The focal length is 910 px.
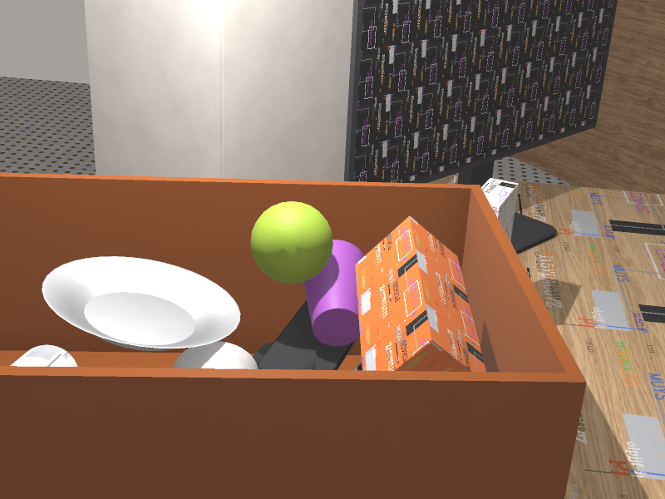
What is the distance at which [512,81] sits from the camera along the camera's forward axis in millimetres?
1365

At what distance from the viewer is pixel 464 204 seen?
1.020m

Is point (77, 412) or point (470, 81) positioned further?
point (470, 81)

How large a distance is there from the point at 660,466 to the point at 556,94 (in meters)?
0.710

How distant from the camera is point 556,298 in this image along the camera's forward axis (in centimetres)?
126.0

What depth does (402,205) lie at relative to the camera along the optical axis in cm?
101.7

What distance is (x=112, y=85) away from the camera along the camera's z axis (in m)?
1.189

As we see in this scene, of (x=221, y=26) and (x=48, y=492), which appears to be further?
(x=221, y=26)

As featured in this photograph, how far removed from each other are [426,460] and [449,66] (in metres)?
0.701

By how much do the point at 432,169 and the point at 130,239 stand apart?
47.4 cm

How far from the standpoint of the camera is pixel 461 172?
140.3 centimetres

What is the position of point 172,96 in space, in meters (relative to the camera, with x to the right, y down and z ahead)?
(-0.197, -0.189, 1.125)

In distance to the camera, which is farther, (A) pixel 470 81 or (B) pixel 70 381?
(A) pixel 470 81

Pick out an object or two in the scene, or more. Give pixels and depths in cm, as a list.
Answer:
- monitor (470,87): 129.8 cm
- box (415,306): 76.9 cm
- plate (140,303): 85.3 cm
- cup (335,297): 90.6 cm

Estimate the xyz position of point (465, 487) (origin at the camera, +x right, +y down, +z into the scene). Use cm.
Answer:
(10.2, 18.2, 69.7)

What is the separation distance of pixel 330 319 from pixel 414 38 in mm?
451

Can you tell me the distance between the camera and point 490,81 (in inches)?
52.25

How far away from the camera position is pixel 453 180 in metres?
1.670
